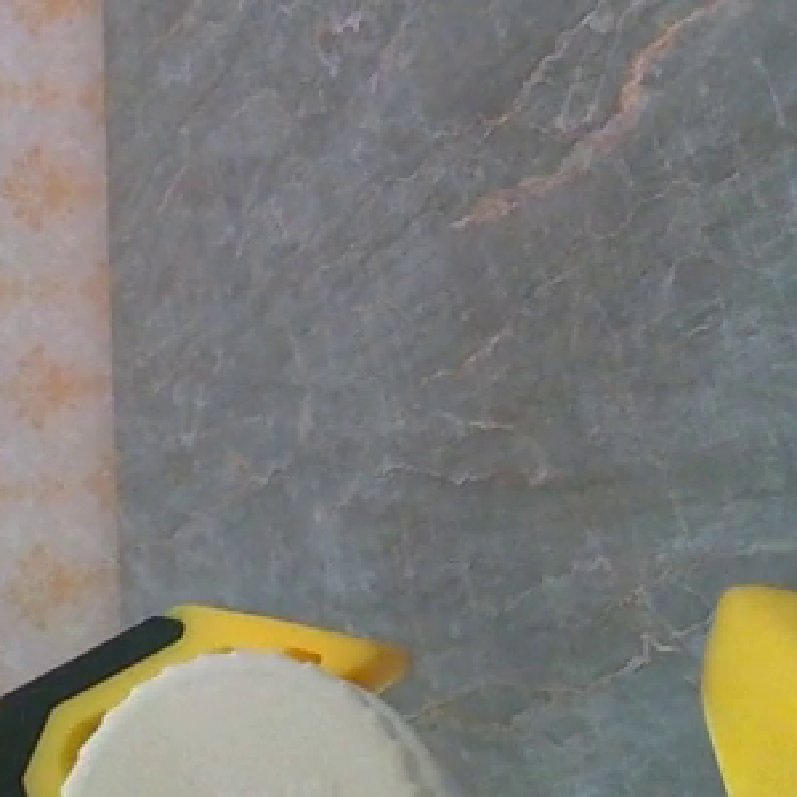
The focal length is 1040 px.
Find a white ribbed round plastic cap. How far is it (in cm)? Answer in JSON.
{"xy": [245, 771], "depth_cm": 11.0}
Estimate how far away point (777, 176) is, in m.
0.299
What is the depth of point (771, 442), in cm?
30.1
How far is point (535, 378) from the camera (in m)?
0.380
